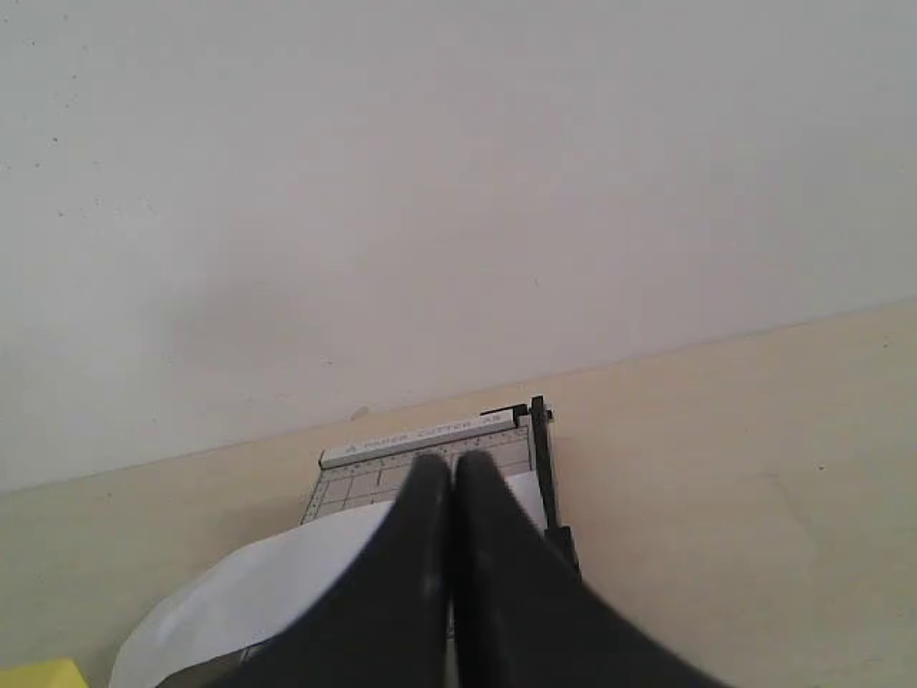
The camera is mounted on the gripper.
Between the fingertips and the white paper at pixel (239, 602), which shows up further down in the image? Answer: the white paper at pixel (239, 602)
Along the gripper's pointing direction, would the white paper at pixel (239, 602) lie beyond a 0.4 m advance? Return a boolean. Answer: false
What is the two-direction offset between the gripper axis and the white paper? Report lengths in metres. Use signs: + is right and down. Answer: (-0.131, +0.250)
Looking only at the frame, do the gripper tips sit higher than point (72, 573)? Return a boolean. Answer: true
